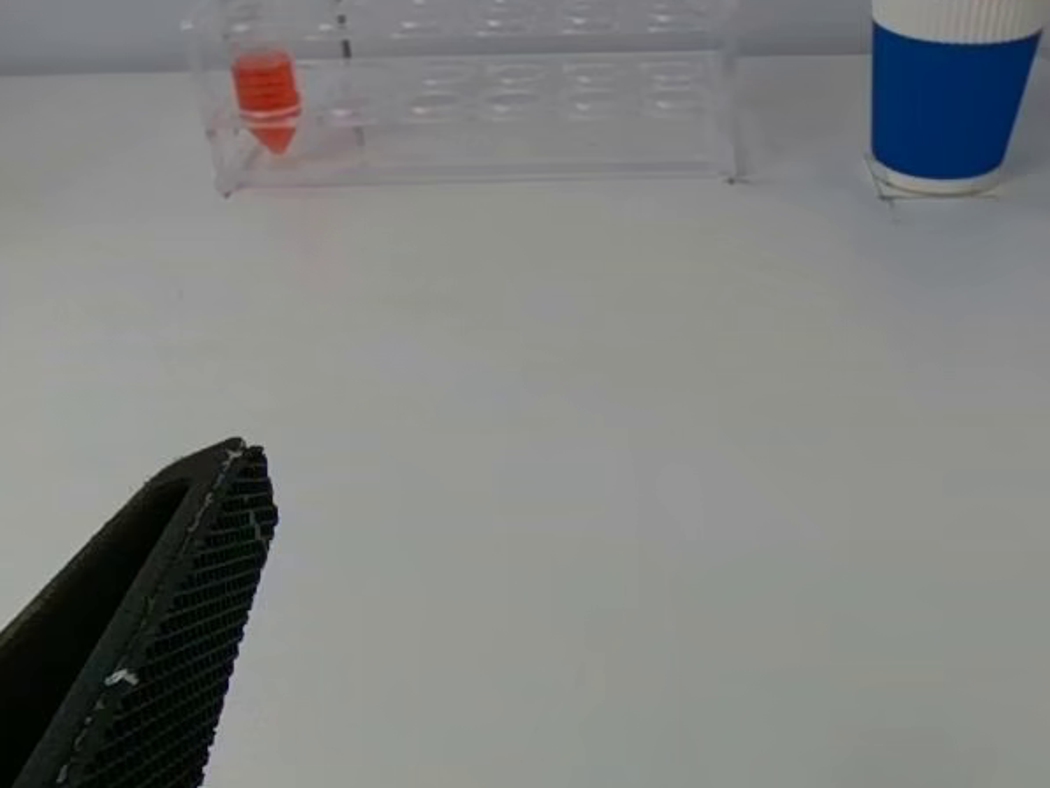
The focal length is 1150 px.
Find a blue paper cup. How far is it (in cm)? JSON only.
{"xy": [952, 29], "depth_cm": 45.0}
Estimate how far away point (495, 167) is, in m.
0.528
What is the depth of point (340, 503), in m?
0.345
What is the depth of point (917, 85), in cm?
47.2
